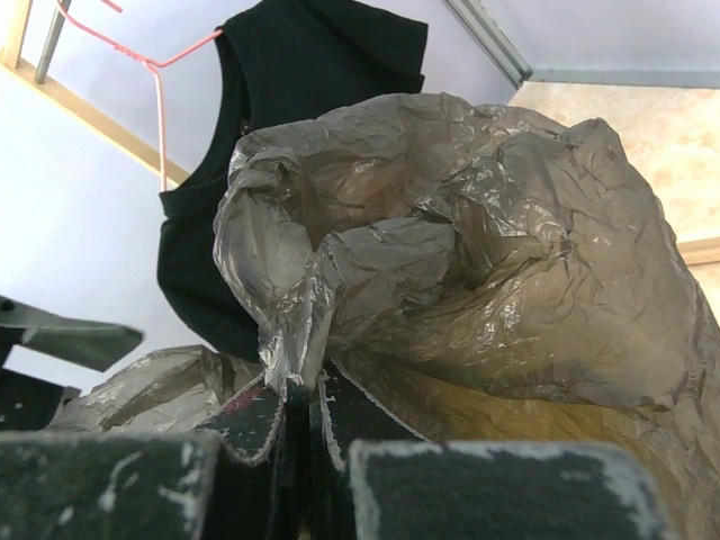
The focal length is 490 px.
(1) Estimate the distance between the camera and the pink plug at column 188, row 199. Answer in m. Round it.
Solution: I can't spot any pink plug.
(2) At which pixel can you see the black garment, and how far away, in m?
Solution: column 314, row 68, 0.57 m
